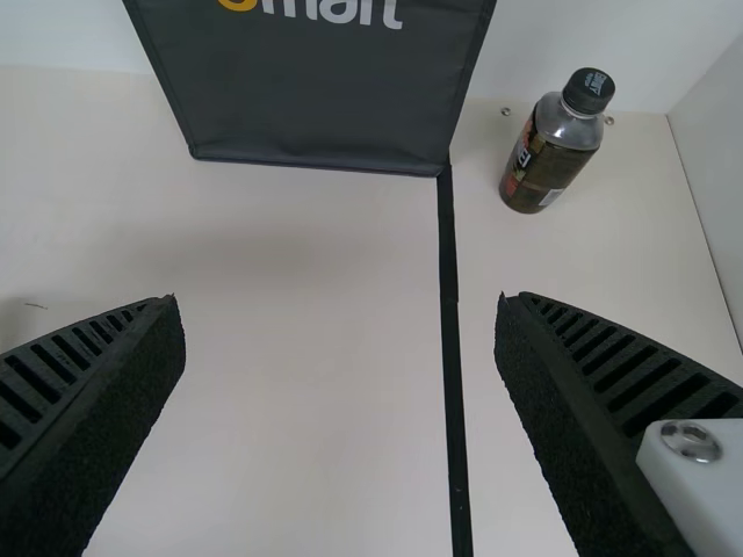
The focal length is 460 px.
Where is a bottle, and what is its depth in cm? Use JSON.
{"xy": [563, 130], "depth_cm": 42.3}
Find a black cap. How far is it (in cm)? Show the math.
Pixel: (589, 89)
Edge pixels: (570, 78), (608, 103)
Span in the image = √((608 − 570)² + (103 − 78)²) = 45 px
True span ≈ 4.0 cm
Depth = focal length × true span / span in the image = 460 × 4.0 / 45 = 40.9 cm
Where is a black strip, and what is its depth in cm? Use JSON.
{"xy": [445, 188], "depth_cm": 53.7}
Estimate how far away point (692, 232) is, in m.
0.533
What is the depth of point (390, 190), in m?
0.529
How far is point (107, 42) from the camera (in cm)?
54.8
